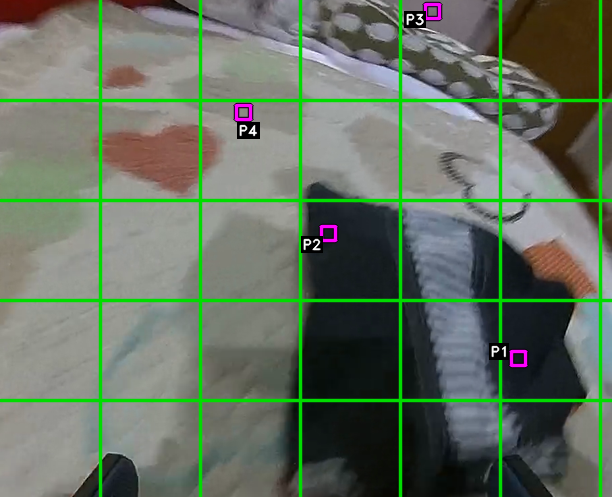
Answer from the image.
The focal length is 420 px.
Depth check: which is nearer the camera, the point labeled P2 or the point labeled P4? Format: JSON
{"estimate": "point labeled P2"}

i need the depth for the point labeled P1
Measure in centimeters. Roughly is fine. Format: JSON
{"estimate_cm": 16}

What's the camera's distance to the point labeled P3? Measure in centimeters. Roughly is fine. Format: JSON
{"estimate_cm": 169}

